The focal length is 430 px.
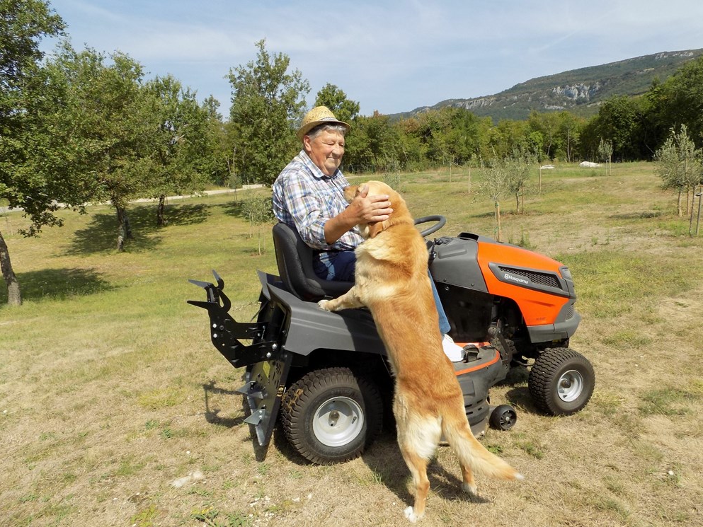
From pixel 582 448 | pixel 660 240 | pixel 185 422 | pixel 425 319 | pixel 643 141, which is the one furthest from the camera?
pixel 643 141

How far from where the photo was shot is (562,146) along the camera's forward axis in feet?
202

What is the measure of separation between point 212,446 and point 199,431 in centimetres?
29

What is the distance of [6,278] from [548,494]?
13.2 meters

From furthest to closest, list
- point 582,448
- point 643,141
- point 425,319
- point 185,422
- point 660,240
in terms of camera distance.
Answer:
point 643,141
point 660,240
point 185,422
point 582,448
point 425,319

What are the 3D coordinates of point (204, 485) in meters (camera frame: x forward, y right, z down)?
(2.87, -0.98, 1.48)

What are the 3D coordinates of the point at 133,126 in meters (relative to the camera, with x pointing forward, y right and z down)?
(19.63, -9.94, -6.23)

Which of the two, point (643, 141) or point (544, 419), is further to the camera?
point (643, 141)

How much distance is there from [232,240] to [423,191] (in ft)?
44.3

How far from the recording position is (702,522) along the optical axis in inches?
91.9

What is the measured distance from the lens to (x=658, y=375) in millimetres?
4061

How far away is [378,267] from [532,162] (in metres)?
22.5

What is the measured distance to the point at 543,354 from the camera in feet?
11.5

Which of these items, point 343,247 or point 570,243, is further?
point 570,243

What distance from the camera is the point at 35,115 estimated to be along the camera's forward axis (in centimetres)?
1035

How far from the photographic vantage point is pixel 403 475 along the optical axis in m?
2.86

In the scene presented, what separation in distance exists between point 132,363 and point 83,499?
105 inches

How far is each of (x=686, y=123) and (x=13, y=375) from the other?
5362 cm

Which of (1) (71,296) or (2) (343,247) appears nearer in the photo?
(2) (343,247)

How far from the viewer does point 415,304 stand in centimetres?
254

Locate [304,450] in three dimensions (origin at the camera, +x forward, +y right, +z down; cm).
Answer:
(286, -31, 124)

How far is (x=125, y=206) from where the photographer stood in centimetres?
2094

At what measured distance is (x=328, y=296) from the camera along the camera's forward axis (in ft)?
10.0
